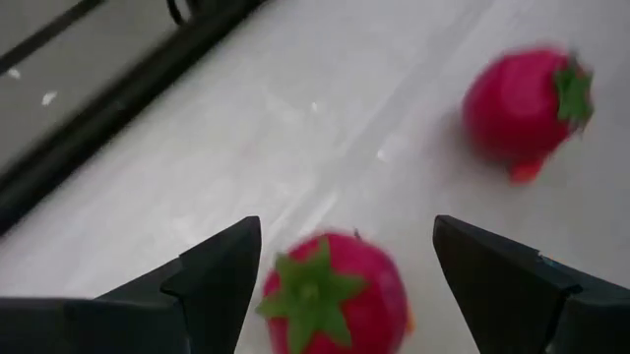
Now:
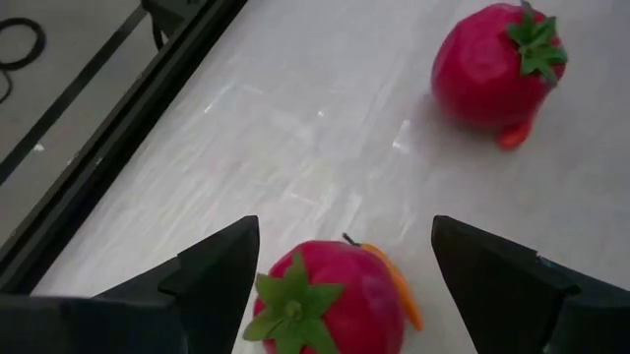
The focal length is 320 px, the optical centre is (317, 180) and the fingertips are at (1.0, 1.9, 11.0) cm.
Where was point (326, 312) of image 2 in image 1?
[343, 300]
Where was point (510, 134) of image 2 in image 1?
[522, 168]
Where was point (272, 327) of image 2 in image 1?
[286, 307]
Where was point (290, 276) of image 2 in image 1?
[312, 261]
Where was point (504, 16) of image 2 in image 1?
[550, 60]
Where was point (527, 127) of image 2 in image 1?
[539, 165]
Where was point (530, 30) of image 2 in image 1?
[570, 79]
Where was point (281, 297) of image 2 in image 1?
[298, 279]
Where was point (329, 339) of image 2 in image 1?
[344, 327]
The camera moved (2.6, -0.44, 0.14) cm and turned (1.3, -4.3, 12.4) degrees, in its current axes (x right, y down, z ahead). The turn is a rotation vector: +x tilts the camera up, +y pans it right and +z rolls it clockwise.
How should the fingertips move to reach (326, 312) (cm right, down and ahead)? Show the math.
In image 1: (343, 300)
Lens distortion: small
Without the rotation = (343, 300) rotated by (-1.3, 4.3, -12.4) degrees = (394, 299)
Disparity in x = 394 - 326 = 68 px
Pixels from centre = 394 - 317 = 77 px
Depth = (focal length · move right - pixels from centre · move ahead) / disparity = (320 · 2.6 - 77 · 0.14) / 68 = (832 - 10.78) / 68 = 821.22 / 68 = 12.1 cm
Right of the camera = (x - centre x) · depth / focal length = (326 - 317) · 12.1 / 320 = 0.3 cm
Down from the camera = (y - centre y) · depth / focal length = (312 - 180) · 12.1 / 320 = 5.0 cm
Offset = (right, down, depth) - fingertips = (0.3, 5.0, 12.1) - (1.0, 1.9, 11.0) = (-0.7, 3.1, 1.1) cm
Would the fingertips close on that exact spot? no
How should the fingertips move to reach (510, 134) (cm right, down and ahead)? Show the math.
In image 1: (522, 168)
Lens distortion: small
Without the rotation = (522, 168) rotated by (-1.3, 4.3, -12.4) degrees = (550, 126)
Disparity in x = 550 - 510 = 40 px
Pixels from centre = 550 - 317 = 233 px
Depth = (focal length · move right - pixels from centre · move ahead) / disparity = (320 · 2.6 - 233 · 0.14) / 40 = (832 - 32.62) / 40 = 799.38 / 40 = 20.0 cm
Right of the camera = (x - centre x) · depth / focal length = (510 - 317) · 20.0 / 320 = 12.1 cm
Down from the camera = (y - centre y) · depth / focal length = (134 - 180) · 20.0 / 320 = -2.9 cm
Offset = (right, down, depth) - fingertips = (12.1, -2.9, 20.0) - (1.0, 1.9, 11.0) = (11.1, -4.8, 9.0) cm
Would the fingertips close on that exact spot? no
